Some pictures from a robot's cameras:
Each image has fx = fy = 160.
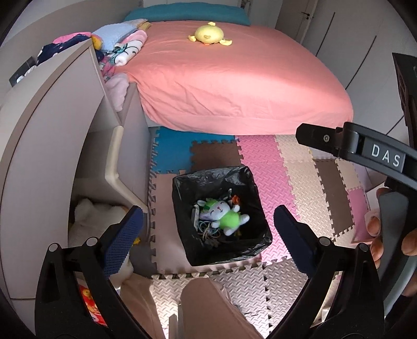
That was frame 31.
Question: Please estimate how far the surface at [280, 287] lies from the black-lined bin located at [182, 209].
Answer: About 0.640 m.

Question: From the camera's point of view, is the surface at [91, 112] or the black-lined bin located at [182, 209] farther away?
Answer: The black-lined bin located at [182, 209].

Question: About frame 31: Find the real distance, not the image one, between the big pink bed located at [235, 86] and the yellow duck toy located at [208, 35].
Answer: About 0.399 m.

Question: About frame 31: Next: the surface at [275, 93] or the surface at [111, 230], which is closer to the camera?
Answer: The surface at [111, 230].

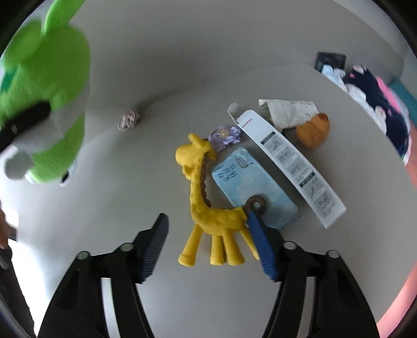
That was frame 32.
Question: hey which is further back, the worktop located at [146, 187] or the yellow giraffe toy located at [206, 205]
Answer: The worktop.

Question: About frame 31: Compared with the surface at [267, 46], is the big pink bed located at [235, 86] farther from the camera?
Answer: No.

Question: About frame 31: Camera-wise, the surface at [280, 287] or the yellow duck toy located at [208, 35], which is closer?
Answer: The surface at [280, 287].

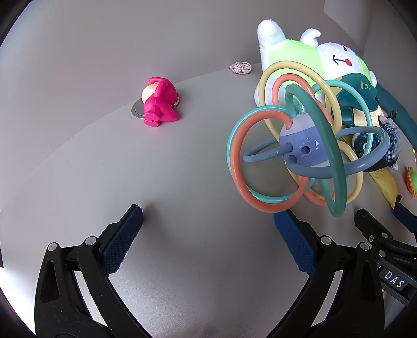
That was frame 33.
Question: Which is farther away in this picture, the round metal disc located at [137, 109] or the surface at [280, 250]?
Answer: The round metal disc located at [137, 109].

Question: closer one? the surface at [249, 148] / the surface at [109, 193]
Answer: The surface at [109, 193].

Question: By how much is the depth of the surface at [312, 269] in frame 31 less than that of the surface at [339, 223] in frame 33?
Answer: 0.052 m.

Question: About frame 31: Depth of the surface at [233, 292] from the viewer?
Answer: About 0.572 m.

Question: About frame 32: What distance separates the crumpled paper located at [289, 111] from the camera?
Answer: About 0.159 m.

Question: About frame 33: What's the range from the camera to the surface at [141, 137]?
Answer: About 0.159 m.

